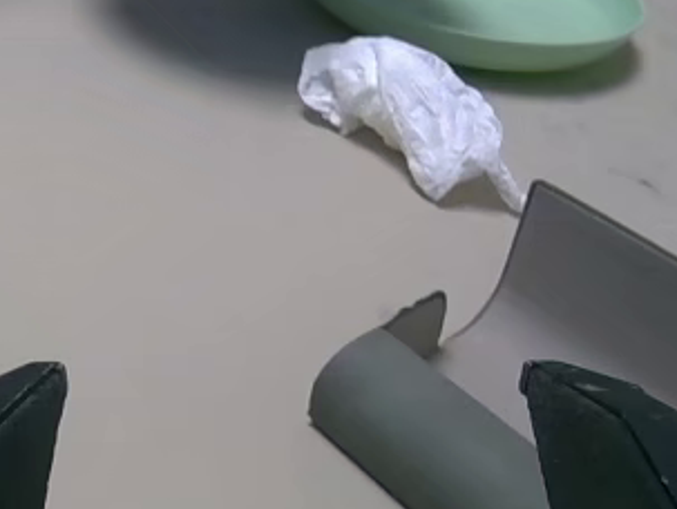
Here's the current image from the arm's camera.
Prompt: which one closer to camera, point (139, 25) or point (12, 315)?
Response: Point (12, 315)

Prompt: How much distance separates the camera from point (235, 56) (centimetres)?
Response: 42.0 cm

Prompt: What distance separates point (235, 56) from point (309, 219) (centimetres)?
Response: 13.1 cm

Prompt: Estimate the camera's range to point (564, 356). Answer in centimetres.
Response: 28.0 cm

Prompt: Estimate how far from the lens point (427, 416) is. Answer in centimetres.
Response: 22.1 cm

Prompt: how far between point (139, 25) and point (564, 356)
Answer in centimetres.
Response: 26.1 cm

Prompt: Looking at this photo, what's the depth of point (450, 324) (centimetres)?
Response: 29.3 cm

